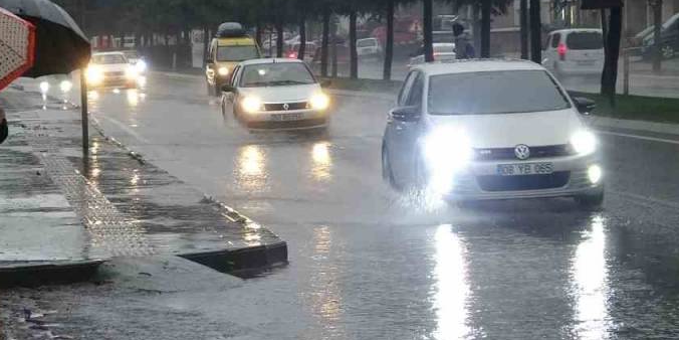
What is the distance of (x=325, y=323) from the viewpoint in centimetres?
1112

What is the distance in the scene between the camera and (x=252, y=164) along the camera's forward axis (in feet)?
85.5

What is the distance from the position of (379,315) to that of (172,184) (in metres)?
10.1

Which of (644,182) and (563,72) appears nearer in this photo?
(644,182)

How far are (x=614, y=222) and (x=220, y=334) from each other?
656cm

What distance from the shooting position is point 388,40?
6384 centimetres

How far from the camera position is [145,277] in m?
13.2

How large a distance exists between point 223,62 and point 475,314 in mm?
47615

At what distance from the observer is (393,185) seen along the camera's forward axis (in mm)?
20443

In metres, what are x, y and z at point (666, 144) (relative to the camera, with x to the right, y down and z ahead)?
(4.85, -0.38, 27.39)

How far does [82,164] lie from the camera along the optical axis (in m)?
24.9

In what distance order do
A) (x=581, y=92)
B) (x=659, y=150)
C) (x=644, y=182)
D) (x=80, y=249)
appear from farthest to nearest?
1. (x=581, y=92)
2. (x=659, y=150)
3. (x=644, y=182)
4. (x=80, y=249)

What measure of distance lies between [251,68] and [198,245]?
70.1ft

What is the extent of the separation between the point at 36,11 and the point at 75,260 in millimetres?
3534

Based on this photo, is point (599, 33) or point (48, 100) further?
point (599, 33)

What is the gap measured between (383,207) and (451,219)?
67.8 inches

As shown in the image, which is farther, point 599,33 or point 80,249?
point 599,33

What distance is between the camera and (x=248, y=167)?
25487 millimetres

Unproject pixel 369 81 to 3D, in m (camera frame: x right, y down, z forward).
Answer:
(0.98, -2.90, 60.72)

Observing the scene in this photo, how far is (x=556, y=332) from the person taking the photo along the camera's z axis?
1050 cm

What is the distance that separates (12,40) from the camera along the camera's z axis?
1074 cm

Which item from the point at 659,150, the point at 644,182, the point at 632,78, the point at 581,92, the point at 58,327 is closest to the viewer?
the point at 58,327

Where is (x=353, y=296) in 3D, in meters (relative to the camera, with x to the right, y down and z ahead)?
(0.09, 0.84, 12.28)
